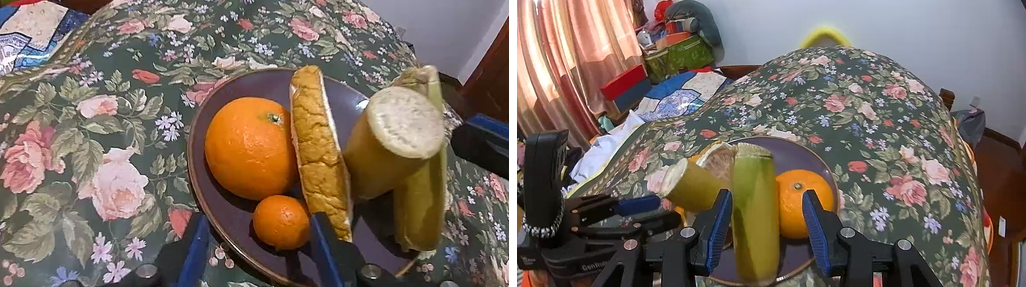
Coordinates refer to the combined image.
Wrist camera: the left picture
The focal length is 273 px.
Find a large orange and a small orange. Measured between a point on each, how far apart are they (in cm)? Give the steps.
Large orange: at (249, 148), depth ≈ 14.0 cm
Small orange: at (281, 221), depth ≈ 13.3 cm
Offset across the image ≈ 4.0 cm
Depth offset = 14.0 - 13.3 = 0.7 cm
Distance = sqrt(offset across the image^2 + depth offset^2) = sqrt(4.0^2 + 0.7^2) = 4.1 cm
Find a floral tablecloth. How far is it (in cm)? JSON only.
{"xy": [91, 148], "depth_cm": 15.0}
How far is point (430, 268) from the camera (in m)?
0.159
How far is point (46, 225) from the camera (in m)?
0.110
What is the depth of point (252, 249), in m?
0.139
